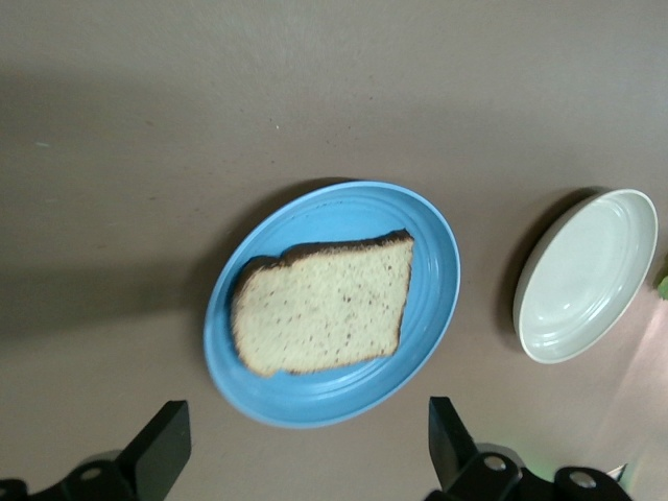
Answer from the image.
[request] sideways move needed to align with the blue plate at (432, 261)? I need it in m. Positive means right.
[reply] +0.086
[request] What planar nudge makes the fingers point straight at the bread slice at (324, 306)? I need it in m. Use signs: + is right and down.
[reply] [+0.001, -0.016]
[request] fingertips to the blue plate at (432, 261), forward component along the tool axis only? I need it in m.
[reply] 0.162
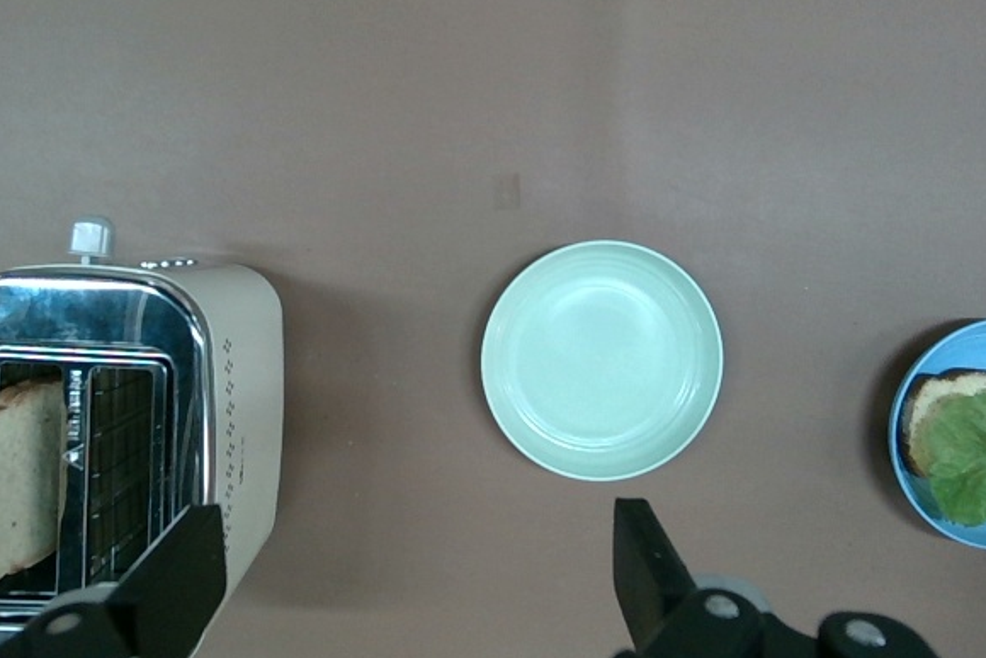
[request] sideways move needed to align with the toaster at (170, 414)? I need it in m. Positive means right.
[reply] -0.158
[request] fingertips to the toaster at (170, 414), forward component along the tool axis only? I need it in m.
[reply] 0.207
